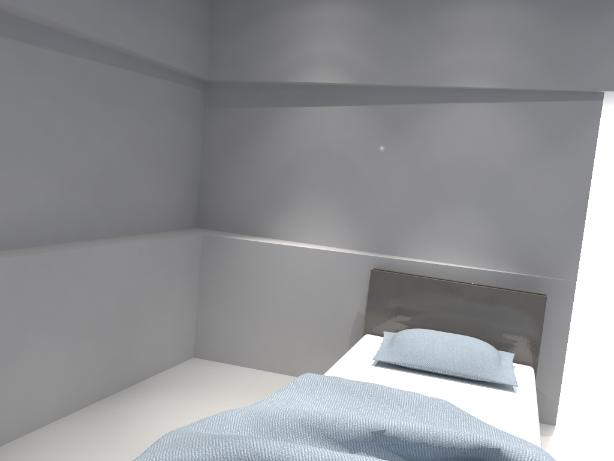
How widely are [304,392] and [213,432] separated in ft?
1.67

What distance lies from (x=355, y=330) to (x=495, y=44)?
1.98 metres

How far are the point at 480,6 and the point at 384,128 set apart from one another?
2.98 ft

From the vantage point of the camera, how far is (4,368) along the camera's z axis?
2.46 m

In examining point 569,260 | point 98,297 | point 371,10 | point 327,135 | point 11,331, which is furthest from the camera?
point 327,135

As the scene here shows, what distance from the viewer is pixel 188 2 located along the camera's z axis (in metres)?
3.50

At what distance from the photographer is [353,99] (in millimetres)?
3567

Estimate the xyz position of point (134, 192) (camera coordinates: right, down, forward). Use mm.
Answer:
(-1095, -238, 3376)

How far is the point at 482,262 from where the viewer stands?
3337 mm

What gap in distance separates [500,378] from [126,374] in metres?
2.14

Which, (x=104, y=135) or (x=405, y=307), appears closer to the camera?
(x=104, y=135)

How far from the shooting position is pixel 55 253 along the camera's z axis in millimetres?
2641

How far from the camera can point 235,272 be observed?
12.2 feet

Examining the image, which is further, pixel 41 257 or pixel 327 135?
pixel 327 135

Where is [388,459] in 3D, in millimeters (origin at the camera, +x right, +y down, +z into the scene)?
(274, 771, 1792)

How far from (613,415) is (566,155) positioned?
5.77 ft

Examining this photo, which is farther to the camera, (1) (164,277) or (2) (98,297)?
(1) (164,277)

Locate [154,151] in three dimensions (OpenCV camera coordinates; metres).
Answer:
(-1.01, -0.52, 3.51)

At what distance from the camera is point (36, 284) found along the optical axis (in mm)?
2565

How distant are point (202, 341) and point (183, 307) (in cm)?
32

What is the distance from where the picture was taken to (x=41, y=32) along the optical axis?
260cm

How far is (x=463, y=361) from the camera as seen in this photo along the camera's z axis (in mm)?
2703

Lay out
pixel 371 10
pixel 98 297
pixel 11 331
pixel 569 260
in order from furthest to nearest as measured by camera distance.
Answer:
pixel 371 10 > pixel 569 260 > pixel 98 297 > pixel 11 331
